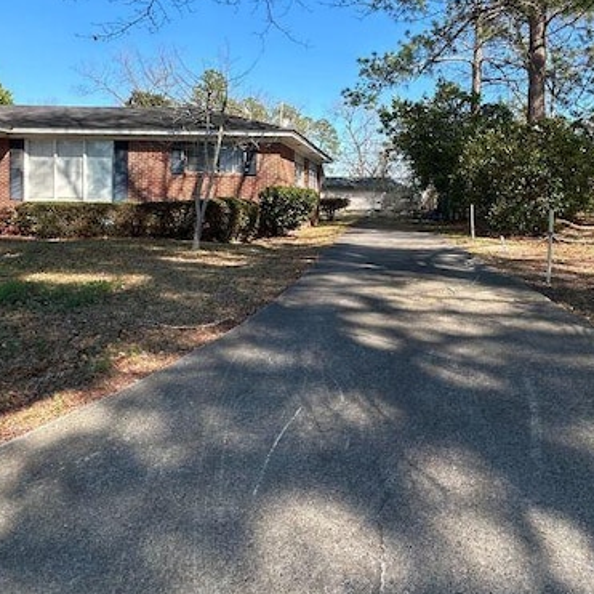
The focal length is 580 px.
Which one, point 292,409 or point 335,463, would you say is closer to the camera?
point 335,463

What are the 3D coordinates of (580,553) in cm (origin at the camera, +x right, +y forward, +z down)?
(110, 229, 98)

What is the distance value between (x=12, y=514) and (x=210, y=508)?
85 cm

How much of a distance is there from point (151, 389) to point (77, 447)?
2.80ft

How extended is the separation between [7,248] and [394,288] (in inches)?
294

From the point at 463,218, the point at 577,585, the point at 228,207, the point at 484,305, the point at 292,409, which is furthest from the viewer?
the point at 463,218

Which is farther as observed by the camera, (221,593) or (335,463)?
(335,463)

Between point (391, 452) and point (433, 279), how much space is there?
5574 millimetres

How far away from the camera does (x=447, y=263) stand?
1018 centimetres

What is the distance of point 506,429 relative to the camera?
11.1ft

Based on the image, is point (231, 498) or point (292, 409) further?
point (292, 409)

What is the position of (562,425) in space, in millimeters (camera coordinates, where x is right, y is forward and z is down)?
(1575, 3431, 746)

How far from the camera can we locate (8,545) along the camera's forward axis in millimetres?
2486

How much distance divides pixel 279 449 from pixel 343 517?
28.4 inches

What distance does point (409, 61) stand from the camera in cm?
1688

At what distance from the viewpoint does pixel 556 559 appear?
225 cm

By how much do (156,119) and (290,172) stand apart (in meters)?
4.53

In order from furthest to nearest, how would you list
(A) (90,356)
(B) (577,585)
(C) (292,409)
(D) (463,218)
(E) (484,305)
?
1. (D) (463,218)
2. (E) (484,305)
3. (A) (90,356)
4. (C) (292,409)
5. (B) (577,585)

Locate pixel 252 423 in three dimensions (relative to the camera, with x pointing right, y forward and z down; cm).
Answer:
(-26, 356, 73)

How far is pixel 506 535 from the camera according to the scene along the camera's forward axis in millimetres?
2407

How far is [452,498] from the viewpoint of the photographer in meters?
2.69

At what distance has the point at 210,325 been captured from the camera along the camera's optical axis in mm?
5781

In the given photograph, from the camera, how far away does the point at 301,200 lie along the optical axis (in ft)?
59.0
